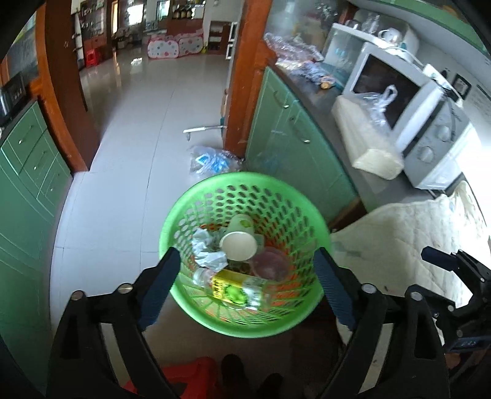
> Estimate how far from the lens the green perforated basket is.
36 cm
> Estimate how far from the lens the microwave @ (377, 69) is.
35 cm
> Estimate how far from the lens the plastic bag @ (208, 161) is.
112 cm
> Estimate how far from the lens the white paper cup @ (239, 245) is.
35 cm
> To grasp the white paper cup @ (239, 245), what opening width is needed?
7 cm
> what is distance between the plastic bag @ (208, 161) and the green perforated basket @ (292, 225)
87 cm
